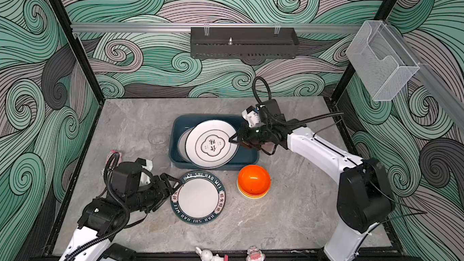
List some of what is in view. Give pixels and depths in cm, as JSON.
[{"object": "white rabbit figurine", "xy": [206, 256], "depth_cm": 75.2}, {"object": "pink white small figurine", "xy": [255, 256], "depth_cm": 74.7}, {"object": "pink flat stick", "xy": [225, 257], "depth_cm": 74.3}]
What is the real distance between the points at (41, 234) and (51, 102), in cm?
45.5
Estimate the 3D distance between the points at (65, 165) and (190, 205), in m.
0.529
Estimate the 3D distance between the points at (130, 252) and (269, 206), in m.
0.489
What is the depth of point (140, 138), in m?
1.096
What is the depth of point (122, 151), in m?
1.049
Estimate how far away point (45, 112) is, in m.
0.865
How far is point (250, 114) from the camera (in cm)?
85.6
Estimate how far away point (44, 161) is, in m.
0.853
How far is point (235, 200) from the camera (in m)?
0.906
